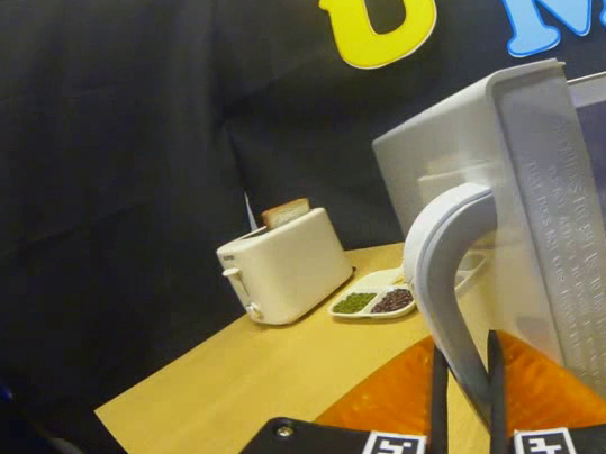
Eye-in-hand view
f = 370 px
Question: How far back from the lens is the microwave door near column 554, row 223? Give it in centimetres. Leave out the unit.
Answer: 9.3

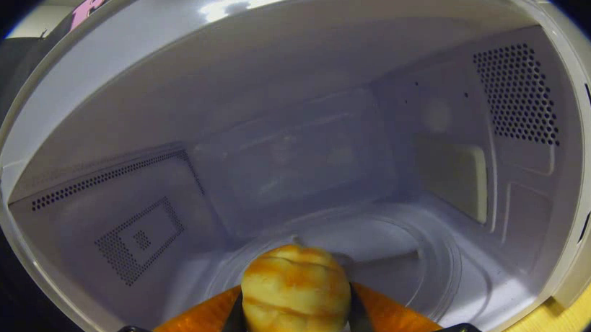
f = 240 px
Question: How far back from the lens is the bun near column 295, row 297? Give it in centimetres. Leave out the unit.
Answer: 9.7

